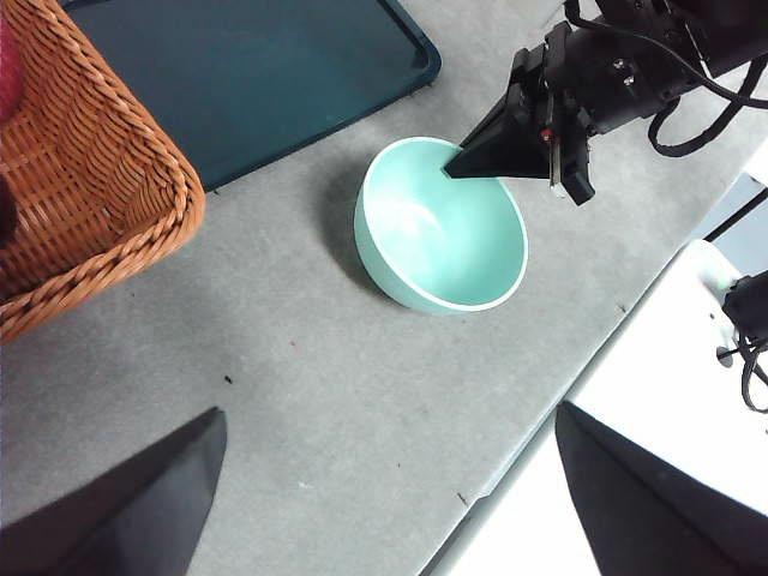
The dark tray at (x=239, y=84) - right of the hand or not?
No
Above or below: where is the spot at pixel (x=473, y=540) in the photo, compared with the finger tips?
In the photo, the spot at pixel (x=473, y=540) is below the finger tips.
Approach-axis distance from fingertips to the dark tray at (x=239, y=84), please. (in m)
Along where the gripper points, the separation between its tips and the dark tray at (x=239, y=84) is 0.305 meters.
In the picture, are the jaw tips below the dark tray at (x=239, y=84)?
Yes.
